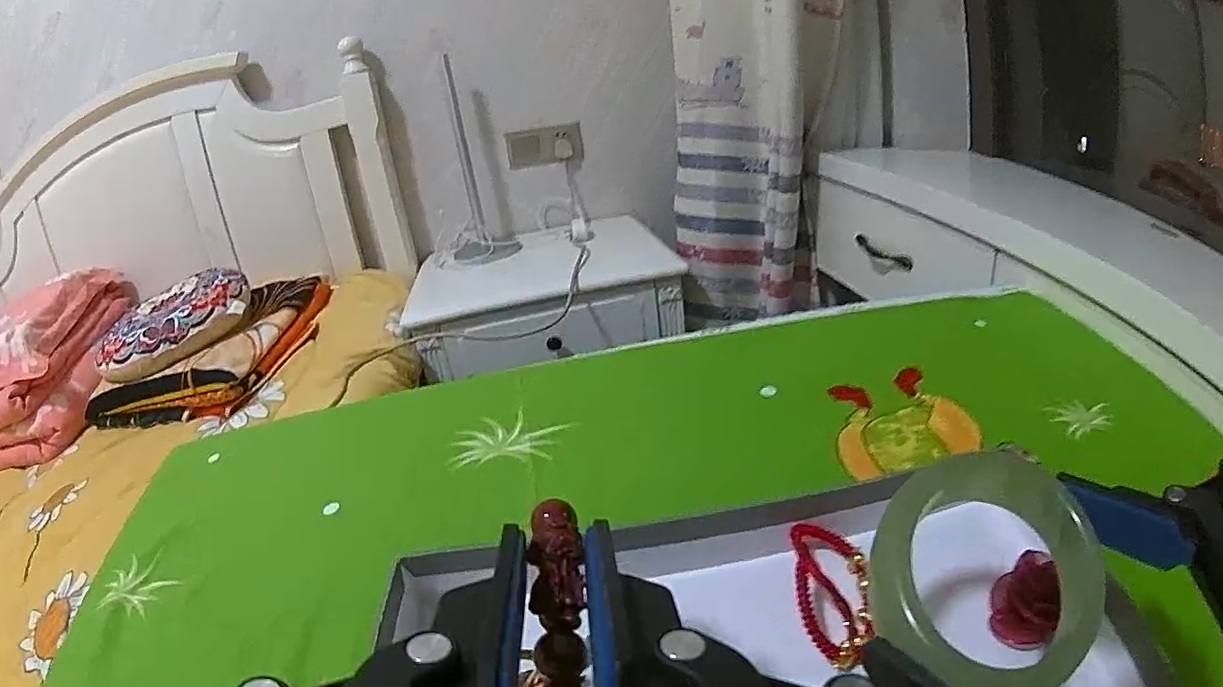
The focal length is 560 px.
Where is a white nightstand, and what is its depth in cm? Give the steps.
Pixel: (630, 297)
Endpoints: (402, 324), (686, 267)
Size in pixels = sqrt((686 - 402)^2 + (324 - 267)^2) = 290 px
True size ≈ 51.3 cm
Depth = focal length * true size / size in pixels = 560 * 51.3 / 290 = 99.1 cm
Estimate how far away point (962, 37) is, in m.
0.640
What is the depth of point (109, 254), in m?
1.091
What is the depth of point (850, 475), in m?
0.254
